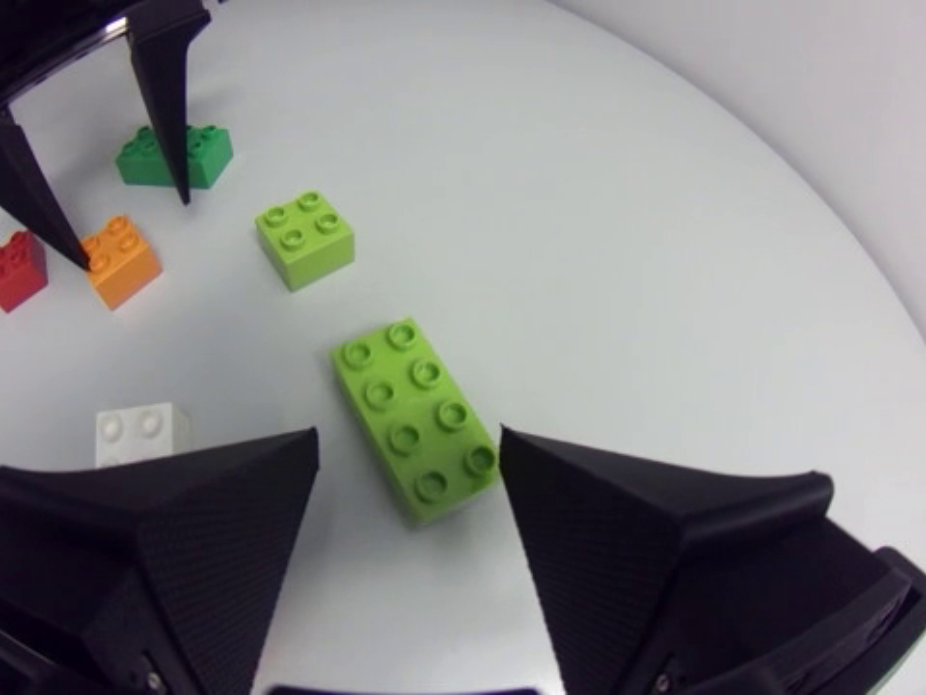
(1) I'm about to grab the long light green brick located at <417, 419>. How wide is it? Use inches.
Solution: ~1.3in
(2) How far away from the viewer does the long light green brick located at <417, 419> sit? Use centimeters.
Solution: ~13.4cm
